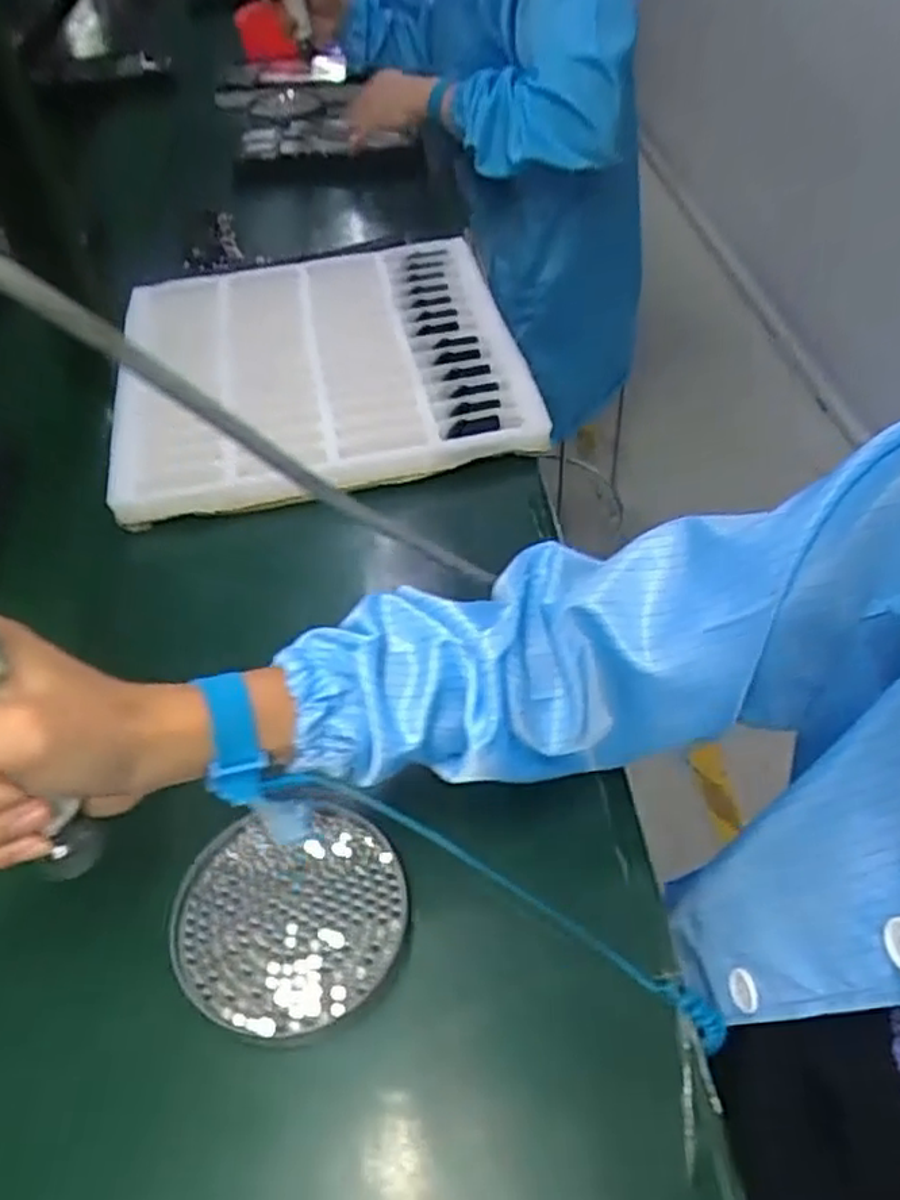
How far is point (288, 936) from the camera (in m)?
0.415
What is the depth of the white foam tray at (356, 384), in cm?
74.9
